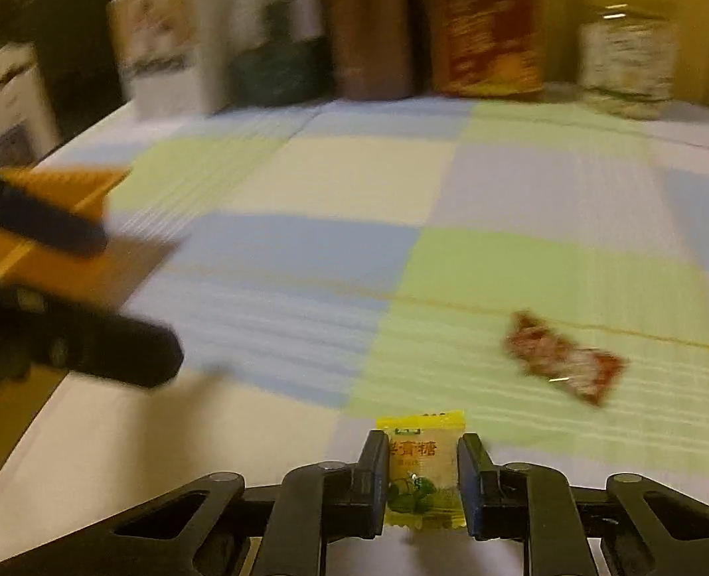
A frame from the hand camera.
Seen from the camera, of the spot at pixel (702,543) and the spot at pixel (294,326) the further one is the spot at pixel (294,326).
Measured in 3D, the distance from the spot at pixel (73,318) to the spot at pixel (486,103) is 486 mm.
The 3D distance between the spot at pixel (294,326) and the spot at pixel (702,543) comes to 216 mm.
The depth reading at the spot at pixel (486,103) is 493 mm.
